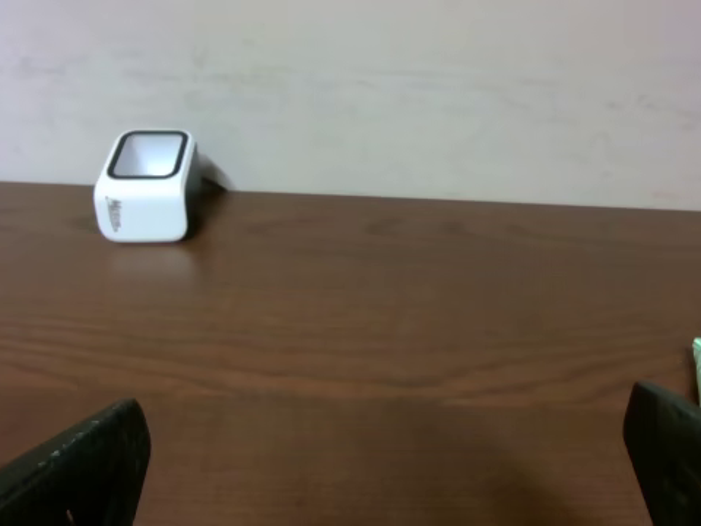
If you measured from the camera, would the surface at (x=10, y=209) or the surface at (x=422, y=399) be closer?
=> The surface at (x=422, y=399)
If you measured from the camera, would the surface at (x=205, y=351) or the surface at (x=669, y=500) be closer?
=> The surface at (x=669, y=500)
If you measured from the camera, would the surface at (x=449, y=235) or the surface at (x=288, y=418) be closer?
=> The surface at (x=288, y=418)
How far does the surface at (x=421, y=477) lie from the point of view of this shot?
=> Around 11 in
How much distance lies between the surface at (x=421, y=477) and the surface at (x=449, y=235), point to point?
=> Around 12 in
